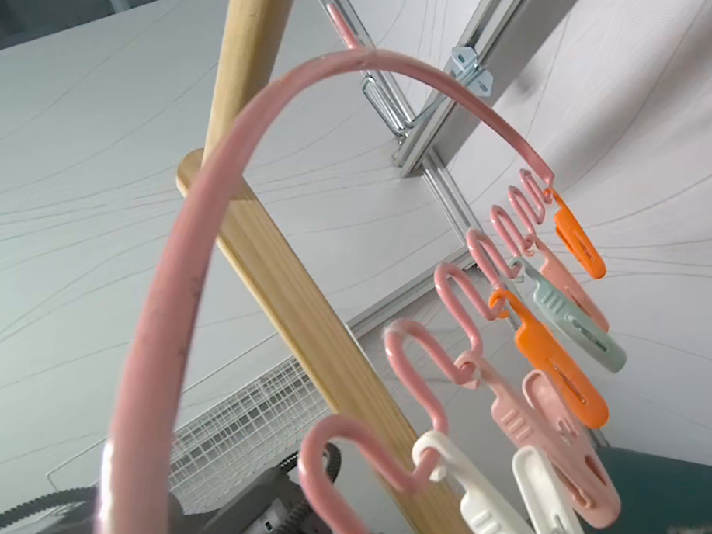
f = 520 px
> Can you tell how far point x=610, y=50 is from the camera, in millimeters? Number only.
443
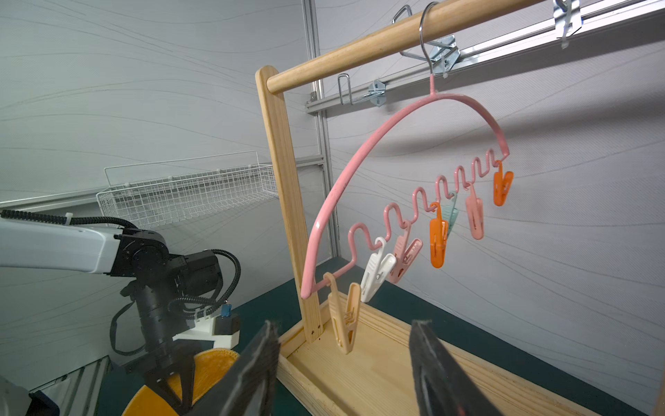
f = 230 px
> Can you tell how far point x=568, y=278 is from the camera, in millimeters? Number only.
425
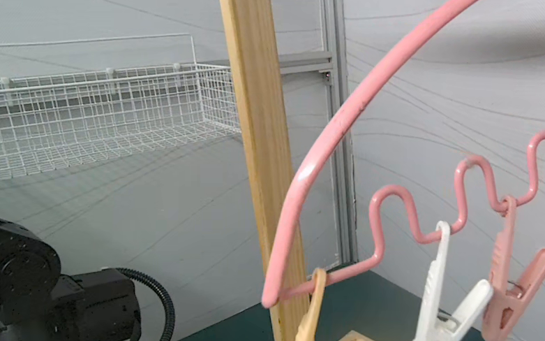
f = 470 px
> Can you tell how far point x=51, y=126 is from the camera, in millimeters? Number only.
717
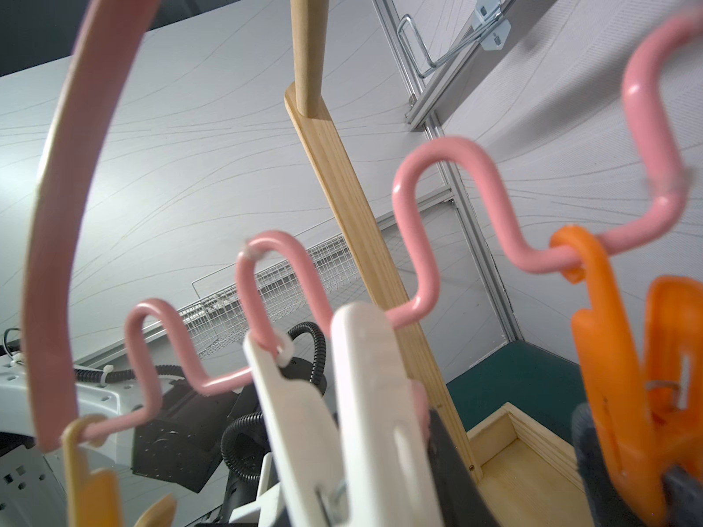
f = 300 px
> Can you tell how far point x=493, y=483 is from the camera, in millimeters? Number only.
419
